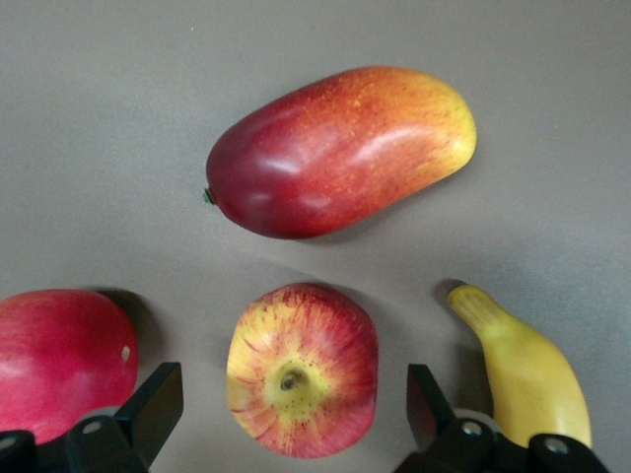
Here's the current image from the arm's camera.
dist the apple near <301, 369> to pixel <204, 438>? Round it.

0.11m

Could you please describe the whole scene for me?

Four pieces of fruit, which may be artificial, rest on a plain grey surface. A red and yellow mango lies at the top, with a pinkish-red round fruit, a red and yellow apple and a yellow banana in a row below it. Two black gripper fingers reach in from the bottom edge.

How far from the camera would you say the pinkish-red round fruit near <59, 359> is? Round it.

0.16m

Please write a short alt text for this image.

A mango, an apple, a banana and a pinkish-red fruit on a grey surface, with black gripper fingers below.

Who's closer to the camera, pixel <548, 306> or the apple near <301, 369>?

The apple near <301, 369>

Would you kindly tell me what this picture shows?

It shows a robot gripper's view of a grey surface holding a mango, an apple, a banana and a pinkish-red round fruit that is partly cut off at the left edge.

